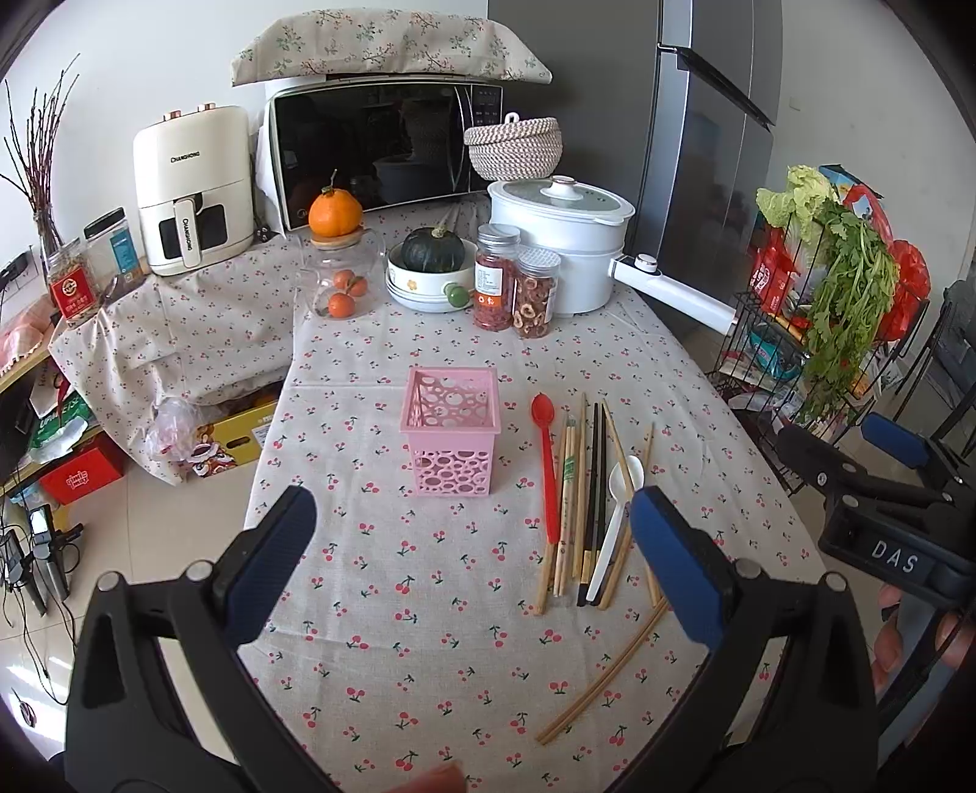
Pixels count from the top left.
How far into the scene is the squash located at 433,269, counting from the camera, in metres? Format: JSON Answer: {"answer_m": 0.542}
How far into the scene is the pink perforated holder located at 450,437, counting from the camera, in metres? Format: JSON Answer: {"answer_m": 0.285}
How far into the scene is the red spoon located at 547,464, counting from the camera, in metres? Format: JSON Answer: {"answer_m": 0.363}
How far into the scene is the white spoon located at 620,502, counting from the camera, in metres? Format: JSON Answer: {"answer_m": 0.324}
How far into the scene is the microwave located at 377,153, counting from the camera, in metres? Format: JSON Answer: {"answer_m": 0.557}
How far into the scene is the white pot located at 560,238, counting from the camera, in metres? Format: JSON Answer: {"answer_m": 0.477}
